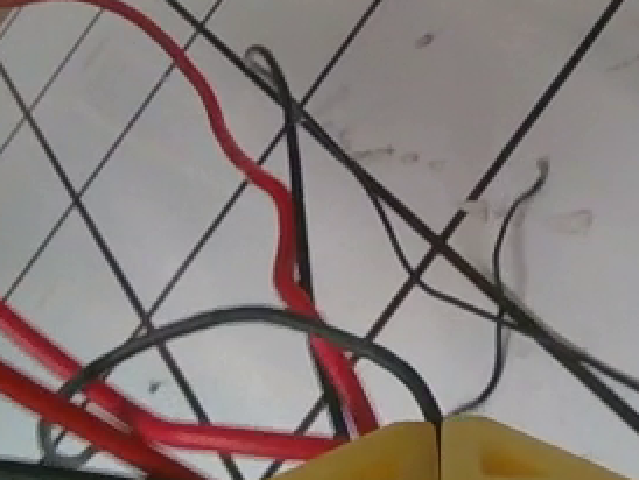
Question: Tell me whether pixel (598, 429) is closer to the camera than pixel (490, 187).
Answer: yes

Question: Which of pixel (187, 415) or pixel (113, 57) is the shorter distance from the camera?
Answer: pixel (187, 415)

Question: Compute the depth of pixel (507, 399) in camera coordinates.
Answer: ~25.0 cm

Question: What is the depth value of pixel (325, 290)?
Answer: ~31.3 cm

Question: How much distance separates the camera from pixel (204, 220)?
Answer: ~37.4 cm

Question: What's the length of the vector from pixel (187, 415) to pixel (325, 290)?
Answer: ~7.0 cm

